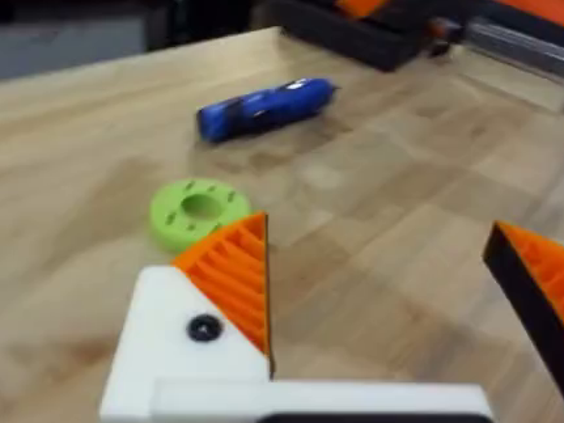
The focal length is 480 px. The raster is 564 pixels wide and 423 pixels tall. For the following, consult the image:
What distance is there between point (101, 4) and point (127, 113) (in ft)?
3.906

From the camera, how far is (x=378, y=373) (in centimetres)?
34.0

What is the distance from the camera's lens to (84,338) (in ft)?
1.037

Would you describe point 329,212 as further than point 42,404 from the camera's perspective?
Yes

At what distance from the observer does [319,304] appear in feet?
1.246

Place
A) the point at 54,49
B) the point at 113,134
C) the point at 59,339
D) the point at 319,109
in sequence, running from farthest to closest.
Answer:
the point at 54,49, the point at 319,109, the point at 113,134, the point at 59,339

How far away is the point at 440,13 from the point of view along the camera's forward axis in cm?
85.3

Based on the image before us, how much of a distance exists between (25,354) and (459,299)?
1.105 feet

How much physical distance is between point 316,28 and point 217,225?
1.776ft

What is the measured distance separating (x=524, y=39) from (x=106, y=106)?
0.643 meters

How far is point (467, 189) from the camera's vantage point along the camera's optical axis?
21.87 inches

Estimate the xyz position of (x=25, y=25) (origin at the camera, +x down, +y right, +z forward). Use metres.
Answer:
(-0.549, -0.758, 1.385)

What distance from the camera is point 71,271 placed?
1.175 feet

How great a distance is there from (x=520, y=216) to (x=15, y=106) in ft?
1.891

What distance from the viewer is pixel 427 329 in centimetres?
38.0

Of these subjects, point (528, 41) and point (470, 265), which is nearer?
point (470, 265)

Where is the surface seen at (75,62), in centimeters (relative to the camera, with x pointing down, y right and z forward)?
(-48.2, -66.9, 152.2)

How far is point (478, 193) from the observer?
0.551 meters

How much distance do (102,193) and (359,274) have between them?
0.245m

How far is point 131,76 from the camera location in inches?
25.20

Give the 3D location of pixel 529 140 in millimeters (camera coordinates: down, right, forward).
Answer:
(-99, 348, 684)

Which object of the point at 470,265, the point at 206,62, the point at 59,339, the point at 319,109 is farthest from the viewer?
the point at 206,62
